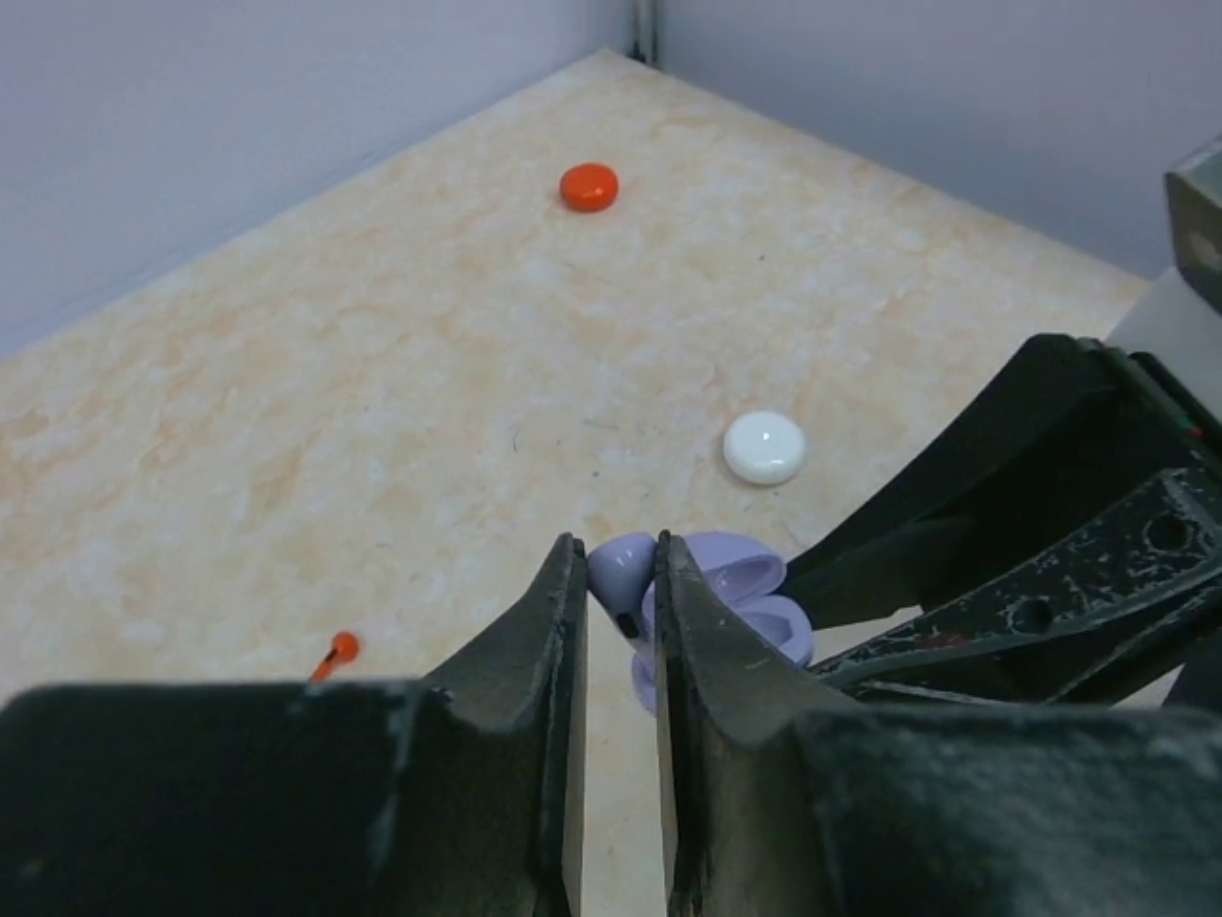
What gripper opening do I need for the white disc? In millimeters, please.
about 47 mm
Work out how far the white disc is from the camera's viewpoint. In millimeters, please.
about 445 mm
